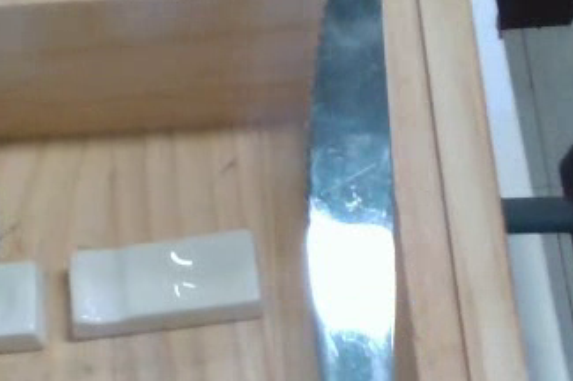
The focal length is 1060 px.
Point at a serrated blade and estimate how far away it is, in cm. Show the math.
Position in the image: (351, 256)
Opposite edges: (310, 226), (392, 224)
Apparent span = sqrt((392 - 310)**2 + (226 - 224)**2) = 82 px
Real span ~ 1.4 cm
Depth = focal length * real span / apparent span = 1060 * 1.4 / 82 = 18.1 cm
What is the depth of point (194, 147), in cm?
45.3
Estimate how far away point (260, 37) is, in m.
0.40
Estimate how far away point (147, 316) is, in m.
0.41
